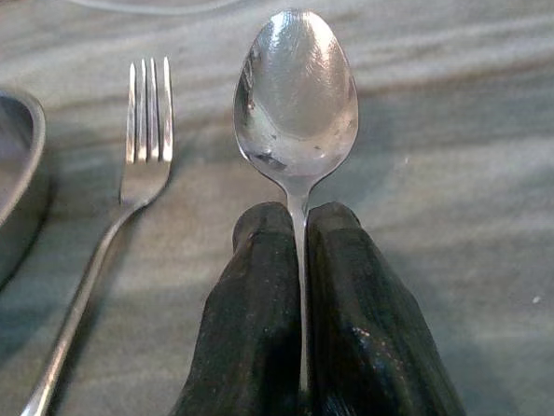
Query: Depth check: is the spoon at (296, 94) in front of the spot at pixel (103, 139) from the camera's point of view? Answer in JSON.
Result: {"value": true}
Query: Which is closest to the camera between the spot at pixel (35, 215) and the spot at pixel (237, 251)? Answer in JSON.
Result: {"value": "spot at pixel (237, 251)"}
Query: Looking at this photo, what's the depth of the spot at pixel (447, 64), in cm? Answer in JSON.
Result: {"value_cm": 15.1}
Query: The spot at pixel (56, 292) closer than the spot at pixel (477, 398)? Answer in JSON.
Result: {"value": false}
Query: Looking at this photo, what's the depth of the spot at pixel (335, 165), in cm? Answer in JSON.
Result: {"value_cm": 11.5}
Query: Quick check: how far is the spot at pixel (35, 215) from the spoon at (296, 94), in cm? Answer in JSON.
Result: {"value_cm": 10.4}
